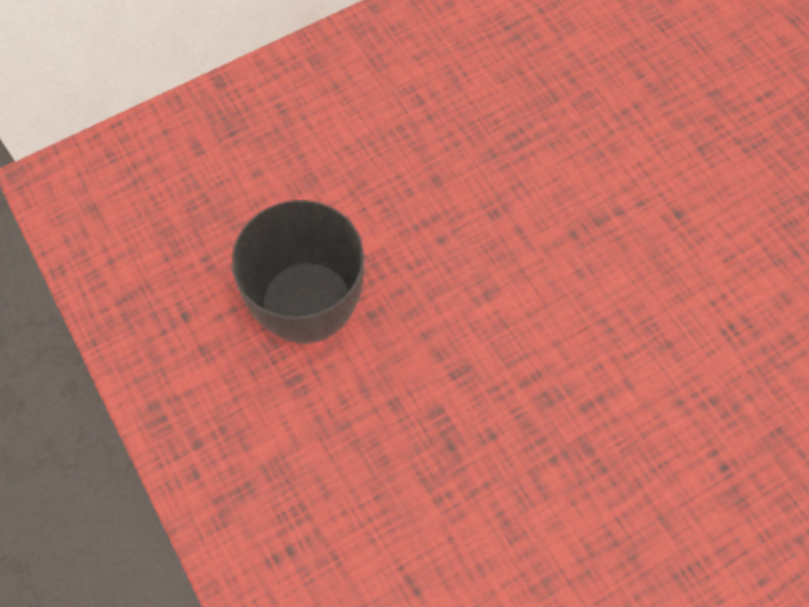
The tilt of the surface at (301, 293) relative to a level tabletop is 0°.
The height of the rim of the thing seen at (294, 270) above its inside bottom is 72 millimetres.
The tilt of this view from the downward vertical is 24°.
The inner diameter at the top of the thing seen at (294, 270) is 85 millimetres.
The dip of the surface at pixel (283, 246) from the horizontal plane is 77°.
